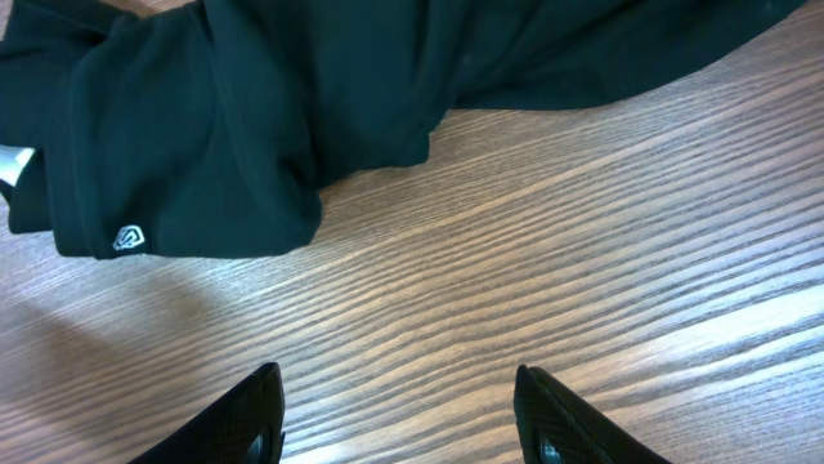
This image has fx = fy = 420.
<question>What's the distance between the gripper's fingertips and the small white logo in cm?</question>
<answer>20.6 centimeters</answer>
